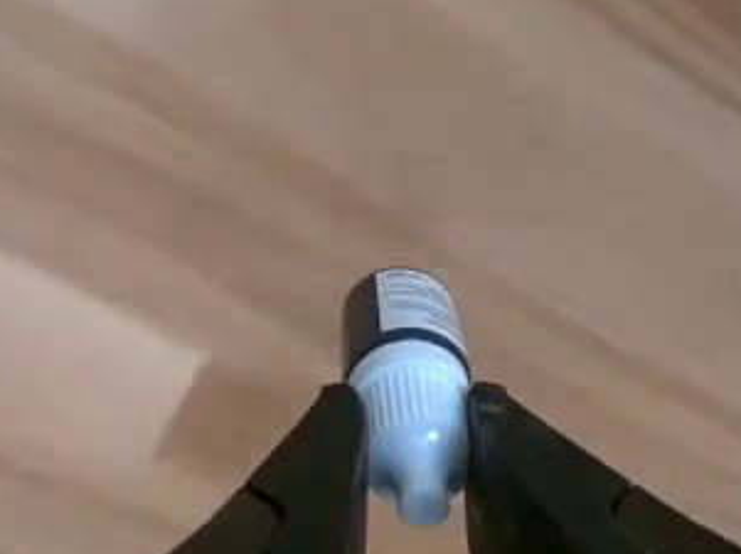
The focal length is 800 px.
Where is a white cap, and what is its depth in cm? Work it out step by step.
Position in the image: (409, 375)
Opposite edges: (408, 341), (408, 523)
Size in the image = 523 - 341 = 182 px
True size ≈ 2.3 cm
Depth = focal length · true size / size in the image = 800 · 2.3 / 182 = 10.1 cm
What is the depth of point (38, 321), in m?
0.174
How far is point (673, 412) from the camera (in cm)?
17.2
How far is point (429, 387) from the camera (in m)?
0.100
